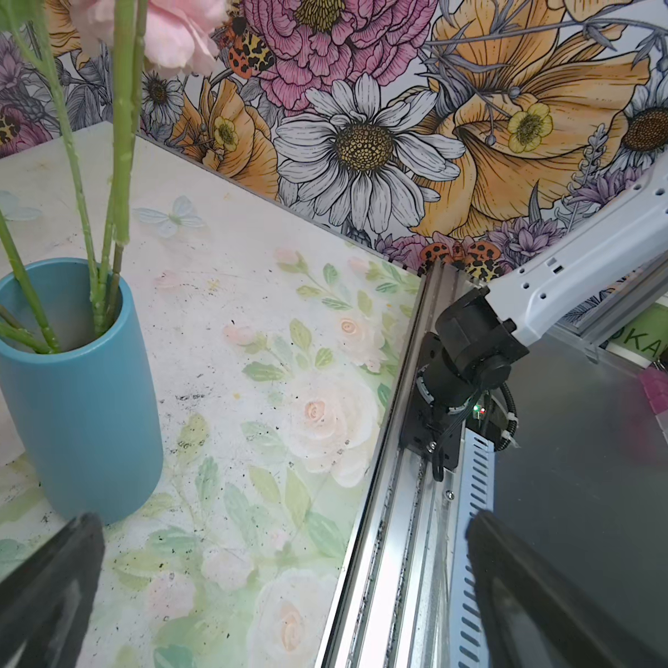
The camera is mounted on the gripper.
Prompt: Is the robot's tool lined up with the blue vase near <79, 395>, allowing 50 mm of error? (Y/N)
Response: N.

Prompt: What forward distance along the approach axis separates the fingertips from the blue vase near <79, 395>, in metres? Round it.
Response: 0.10 m.

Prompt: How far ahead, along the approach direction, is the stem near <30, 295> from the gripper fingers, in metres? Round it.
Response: 0.13 m.

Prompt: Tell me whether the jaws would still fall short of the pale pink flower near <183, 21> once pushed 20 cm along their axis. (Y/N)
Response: N.

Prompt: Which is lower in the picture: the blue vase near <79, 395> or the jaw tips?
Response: The jaw tips.

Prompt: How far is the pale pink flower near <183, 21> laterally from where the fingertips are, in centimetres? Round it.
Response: Left by 5 cm.

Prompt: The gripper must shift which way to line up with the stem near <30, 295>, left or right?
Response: Left.

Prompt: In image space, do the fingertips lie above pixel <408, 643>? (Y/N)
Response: Y.

